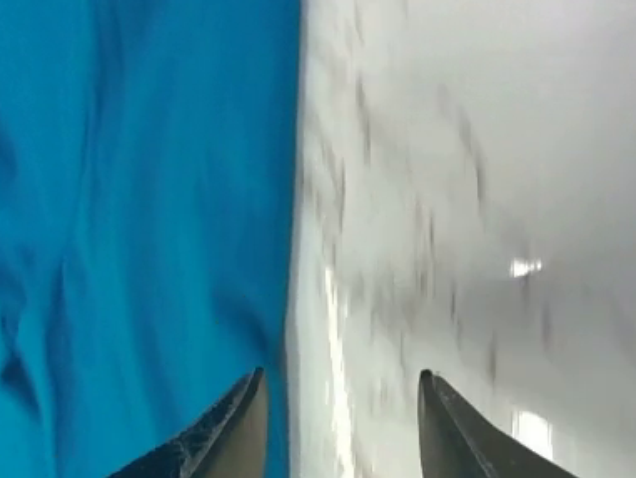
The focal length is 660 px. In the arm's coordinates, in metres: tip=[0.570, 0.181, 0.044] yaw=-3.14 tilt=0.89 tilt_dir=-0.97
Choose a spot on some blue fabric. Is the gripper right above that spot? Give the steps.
Blue fabric: pixel (87, 55)
Spot straight below the gripper: (399, 364)
Error right in the image ~ -0.118 m
Error up in the image ~ 0.090 m
Image right, in the arm's axes = (cos(yaw), sin(yaw)) = (cos(-3.14), sin(-3.14)) = (-1.000, -0.002)
Image up, in the arm's axes = (-sin(yaw), cos(yaw)) = (0.002, -1.000)
Move = error right * image right + error up * image up = -0.118 * (-1.000, -0.002) + 0.090 * (0.002, -1.000) = (0.118, -0.090) m
New position = tip + move = (0.570, 0.181) + (0.118, -0.090) = (0.688, 0.091) m
Length of the move = sqrt(0.118**2 + (-0.090)**2) = 0.148 m
Lined up (within 0.02 m)? 0.148 >= 0.02, so no
